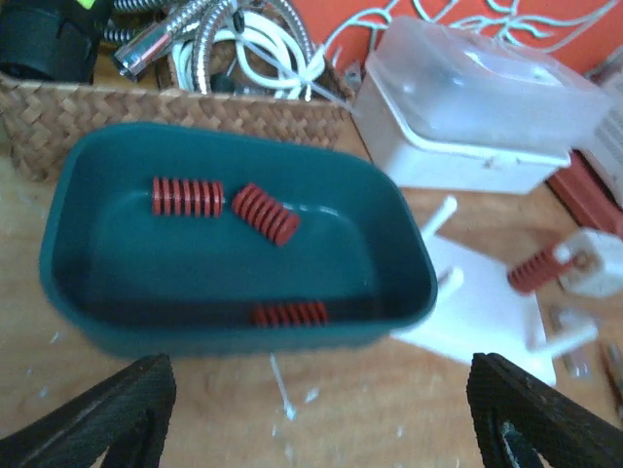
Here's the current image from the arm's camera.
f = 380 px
From the lens, the teal tray located at (x=234, y=146) is about 29.5 cm away.
Aiming the tool tip at the teal tray located at (x=234, y=146) without moving forward requires 6.8 cm to the left and 0.9 cm up.
Measured against the claw, the large spring located at (x=265, y=214) lies left.
